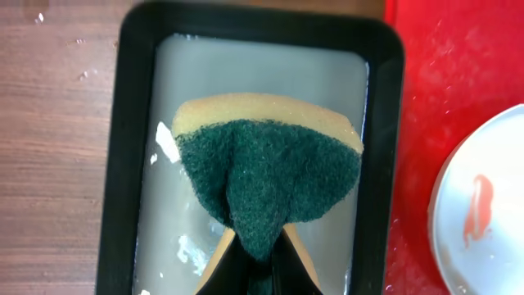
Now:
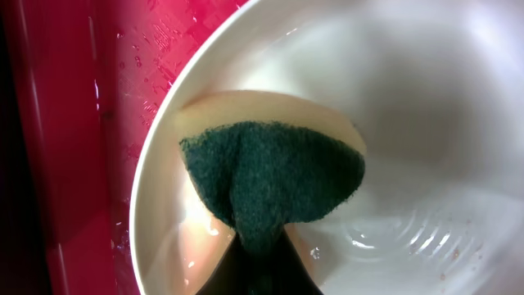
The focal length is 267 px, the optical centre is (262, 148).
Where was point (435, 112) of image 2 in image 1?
out of view
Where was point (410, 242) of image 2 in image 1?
out of view
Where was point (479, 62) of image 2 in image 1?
out of view
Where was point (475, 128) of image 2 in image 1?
out of view
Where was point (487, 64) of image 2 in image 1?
out of view
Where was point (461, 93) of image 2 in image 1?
out of view
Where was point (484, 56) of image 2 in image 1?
out of view
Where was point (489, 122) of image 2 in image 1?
out of view
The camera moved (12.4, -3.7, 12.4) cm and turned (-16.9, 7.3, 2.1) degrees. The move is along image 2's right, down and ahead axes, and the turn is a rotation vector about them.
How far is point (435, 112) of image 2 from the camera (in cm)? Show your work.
Same point in image 1: out of view, so can't triangulate
Depth ≈ 9.7 cm
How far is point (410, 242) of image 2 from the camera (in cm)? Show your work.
Same point in image 1: out of view, so can't triangulate
Depth ≈ 11.4 cm
